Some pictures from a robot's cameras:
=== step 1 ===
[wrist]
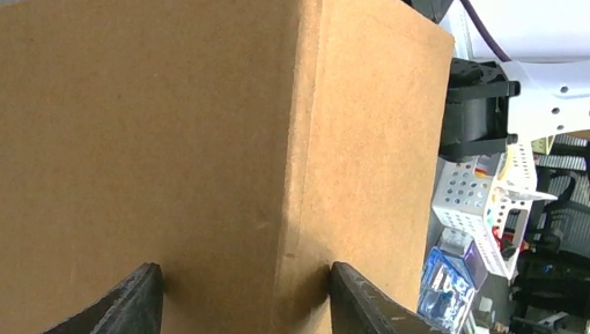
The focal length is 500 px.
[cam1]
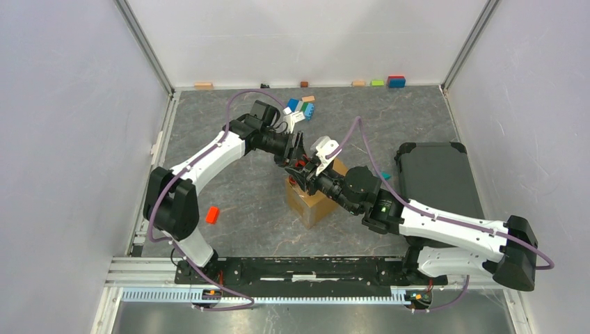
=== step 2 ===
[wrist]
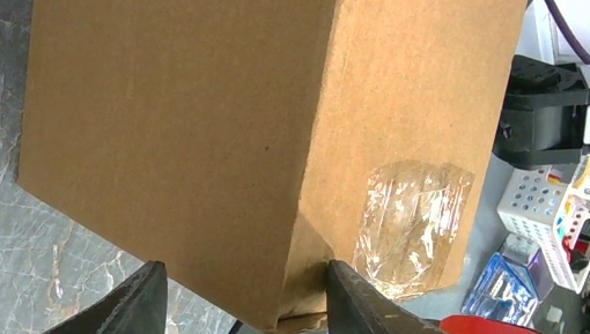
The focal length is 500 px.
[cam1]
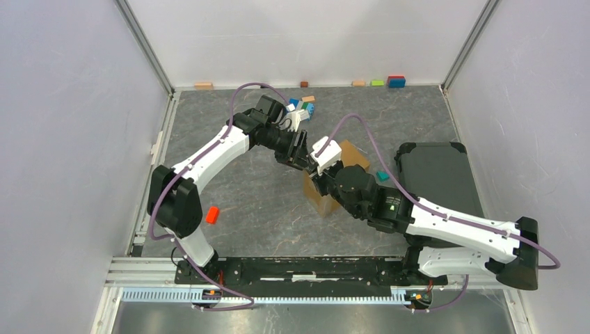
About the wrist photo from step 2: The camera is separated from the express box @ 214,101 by 145 millimetres.
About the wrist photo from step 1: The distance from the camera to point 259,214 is 122 millimetres.
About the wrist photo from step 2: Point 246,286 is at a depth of 137 millimetres.
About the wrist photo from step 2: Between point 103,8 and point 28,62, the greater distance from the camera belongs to point 28,62.
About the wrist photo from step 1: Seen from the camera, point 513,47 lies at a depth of 811 millimetres.
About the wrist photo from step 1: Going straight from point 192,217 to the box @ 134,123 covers 35 millimetres.
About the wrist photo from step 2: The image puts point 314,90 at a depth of 127 millimetres.
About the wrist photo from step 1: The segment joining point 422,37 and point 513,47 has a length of 717 millimetres.
